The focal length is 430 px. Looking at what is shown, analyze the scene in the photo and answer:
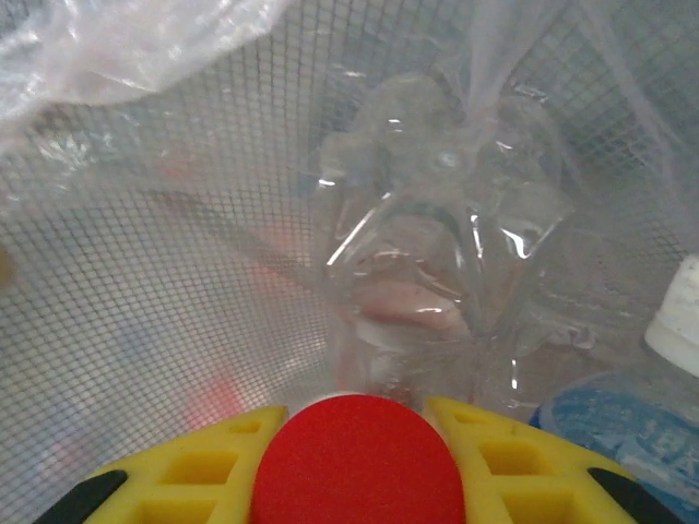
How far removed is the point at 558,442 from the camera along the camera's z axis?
0.07 meters

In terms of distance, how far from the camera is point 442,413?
83 mm

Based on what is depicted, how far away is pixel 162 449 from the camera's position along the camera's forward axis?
0.07 meters

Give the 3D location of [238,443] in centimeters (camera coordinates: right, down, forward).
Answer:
(-1.9, 3.1, 7.2)

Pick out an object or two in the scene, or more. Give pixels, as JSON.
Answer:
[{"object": "red-capped bottle", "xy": [360, 469]}, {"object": "mesh wall", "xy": [164, 273]}]

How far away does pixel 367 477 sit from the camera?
0.198 feet

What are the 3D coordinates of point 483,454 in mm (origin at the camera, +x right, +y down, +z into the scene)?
(22, 32, 70)

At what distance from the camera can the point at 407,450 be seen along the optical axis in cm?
6.4

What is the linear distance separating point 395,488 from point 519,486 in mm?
17

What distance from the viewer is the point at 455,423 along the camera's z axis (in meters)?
0.08

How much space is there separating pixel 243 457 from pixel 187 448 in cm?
1.0

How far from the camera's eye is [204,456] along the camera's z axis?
2.77 inches

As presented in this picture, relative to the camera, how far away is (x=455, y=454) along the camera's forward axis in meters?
0.07

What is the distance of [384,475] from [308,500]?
0.44 inches
